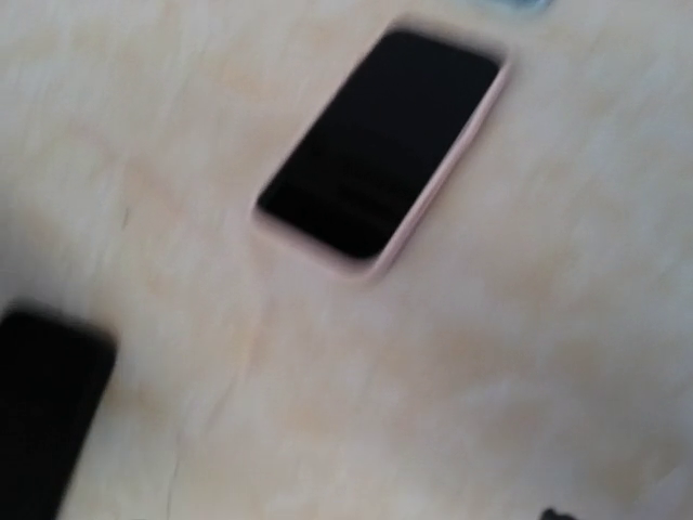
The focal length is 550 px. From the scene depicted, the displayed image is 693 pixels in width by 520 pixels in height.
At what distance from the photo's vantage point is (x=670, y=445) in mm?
200

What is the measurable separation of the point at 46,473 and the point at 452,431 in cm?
19.4

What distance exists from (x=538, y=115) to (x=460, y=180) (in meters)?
0.058

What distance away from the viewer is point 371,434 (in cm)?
22.5

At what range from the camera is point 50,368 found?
0.261m

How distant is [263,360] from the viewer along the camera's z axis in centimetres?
24.7

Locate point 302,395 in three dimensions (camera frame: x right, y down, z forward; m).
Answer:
(-0.017, 0.059, 0.237)

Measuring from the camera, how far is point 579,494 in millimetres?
201

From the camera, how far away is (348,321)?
9.73 inches

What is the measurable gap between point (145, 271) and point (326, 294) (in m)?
0.098

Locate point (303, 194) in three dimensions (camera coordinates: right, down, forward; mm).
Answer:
(-18, -32, 265)

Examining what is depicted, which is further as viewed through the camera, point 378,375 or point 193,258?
point 193,258

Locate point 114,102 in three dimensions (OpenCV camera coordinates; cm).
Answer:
(-14.5, -10.1, 33.1)

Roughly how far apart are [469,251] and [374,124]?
0.081 meters

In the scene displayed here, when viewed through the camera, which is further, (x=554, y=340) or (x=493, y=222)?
(x=493, y=222)

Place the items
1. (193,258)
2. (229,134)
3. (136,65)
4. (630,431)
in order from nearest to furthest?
(630,431)
(193,258)
(229,134)
(136,65)

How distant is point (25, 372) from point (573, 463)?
0.267 meters

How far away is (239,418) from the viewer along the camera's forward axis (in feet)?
0.781

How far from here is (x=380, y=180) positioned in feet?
0.852

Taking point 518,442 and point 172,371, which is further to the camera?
point 172,371

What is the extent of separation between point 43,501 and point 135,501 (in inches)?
2.01

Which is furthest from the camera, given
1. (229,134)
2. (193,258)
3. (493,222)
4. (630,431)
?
(229,134)

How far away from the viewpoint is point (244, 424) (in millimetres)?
237
